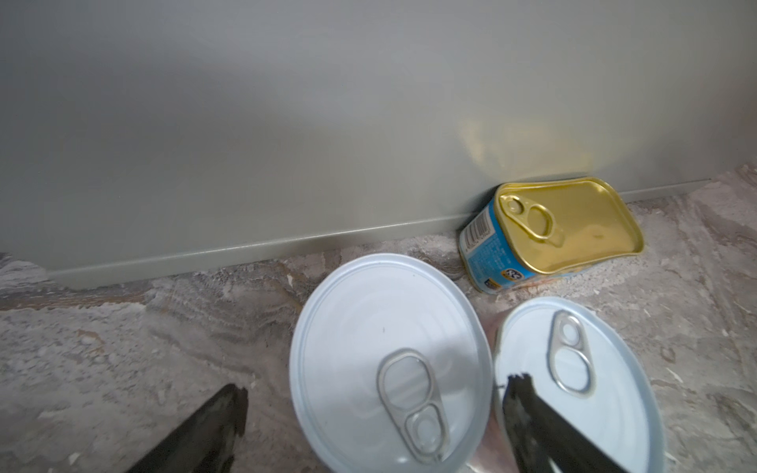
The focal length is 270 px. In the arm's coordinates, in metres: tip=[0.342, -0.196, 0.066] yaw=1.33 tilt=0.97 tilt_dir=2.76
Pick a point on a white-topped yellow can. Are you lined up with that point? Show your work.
White-topped yellow can: pixel (389, 348)
Where the gripper would land if lowered vertically: (368, 397)
Gap right in the picture ≈ 0.008 m
Gap up in the picture ≈ 0.015 m
Picture right, in the arm's axes = (cos(yaw), sin(yaw)) = (cos(1.33), sin(1.33)) = (0.238, 0.971)
Picture up, in the arm's axes = (-sin(yaw), cos(yaw)) = (-0.971, 0.238)
Move = gap right × picture right + gap up × picture up = 0.008 × (0.238, 0.971) + 0.015 × (-0.971, 0.238) = (-0.013, 0.011) m
New position = tip + move = (0.342, -0.196) + (-0.013, 0.011) = (0.329, -0.185) m
Distance to move = √((-0.013)² + 0.011²) = 0.017 m
Lined up (within 0.02 m)? 0.017 < 0.02, so yes
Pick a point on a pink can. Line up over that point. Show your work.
Pink can: pixel (574, 369)
Where the gripper would land if lowered vertically: (368, 397)
Gap right in the picture ≈ 0.087 m
Gap up in the picture ≈ 0.009 m
Picture right, in the arm's axes = (cos(yaw), sin(yaw)) = (cos(1.33), sin(1.33)) = (0.238, 0.971)
Picture up, in the arm's axes = (-sin(yaw), cos(yaw)) = (-0.971, 0.238)
Move = gap right × picture right + gap up × picture up = 0.087 × (0.238, 0.971) + 0.009 × (-0.971, 0.238) = (0.012, 0.087) m
New position = tip + move = (0.342, -0.196) + (0.012, 0.087) = (0.354, -0.109) m
Distance to move = √(0.012² + 0.087²) = 0.088 m
Lined up already (within 0.02 m)? 0.088 ≥ 0.02, so no
